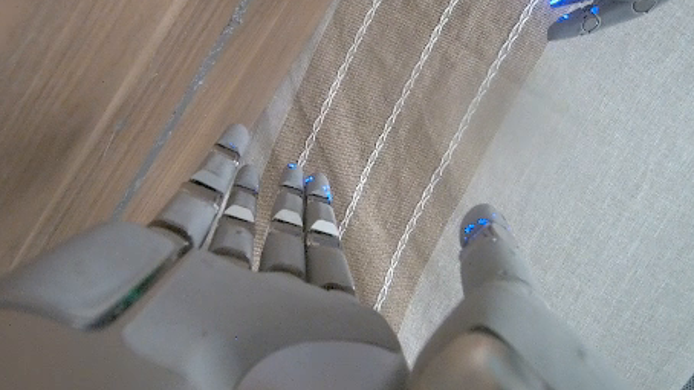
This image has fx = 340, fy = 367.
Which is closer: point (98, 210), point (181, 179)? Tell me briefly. point (98, 210)
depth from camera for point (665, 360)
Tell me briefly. 60.9 cm or so.
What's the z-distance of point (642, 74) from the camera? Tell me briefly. Around 56.5 cm.
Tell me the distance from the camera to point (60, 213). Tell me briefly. Roughly 22.0 cm from the viewpoint.
